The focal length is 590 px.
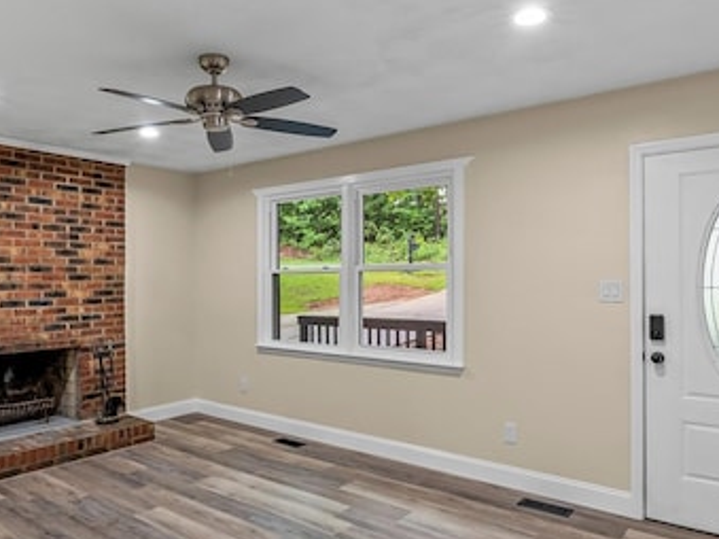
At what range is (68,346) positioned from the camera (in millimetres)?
4948

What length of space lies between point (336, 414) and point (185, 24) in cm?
334

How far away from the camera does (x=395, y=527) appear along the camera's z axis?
3.34 metres

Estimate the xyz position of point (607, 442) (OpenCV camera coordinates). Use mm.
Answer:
(1458, 1028, 3612)

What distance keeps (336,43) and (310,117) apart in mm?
1255

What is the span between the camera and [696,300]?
11.1 feet

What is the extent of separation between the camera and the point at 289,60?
300cm

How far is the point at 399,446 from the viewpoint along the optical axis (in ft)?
14.8

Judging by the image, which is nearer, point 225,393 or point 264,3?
point 264,3

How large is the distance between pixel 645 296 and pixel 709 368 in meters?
0.49

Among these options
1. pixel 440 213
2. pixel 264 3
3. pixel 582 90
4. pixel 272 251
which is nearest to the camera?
pixel 264 3

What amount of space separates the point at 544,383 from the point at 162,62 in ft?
9.69

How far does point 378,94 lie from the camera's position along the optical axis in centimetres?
361

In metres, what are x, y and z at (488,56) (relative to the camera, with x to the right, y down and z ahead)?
(0.64, -1.07, 3.05)

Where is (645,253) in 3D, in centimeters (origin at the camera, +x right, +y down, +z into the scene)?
(163, -9, 353)

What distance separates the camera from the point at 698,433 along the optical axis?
336 cm

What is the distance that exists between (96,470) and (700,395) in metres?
3.94

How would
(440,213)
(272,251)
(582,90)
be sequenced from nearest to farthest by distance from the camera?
(582,90), (440,213), (272,251)

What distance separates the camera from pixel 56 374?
511 cm

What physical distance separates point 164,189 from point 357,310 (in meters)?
2.38

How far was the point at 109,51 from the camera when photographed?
2.84 meters

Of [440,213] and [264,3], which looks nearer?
[264,3]

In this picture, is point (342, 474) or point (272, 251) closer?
point (342, 474)
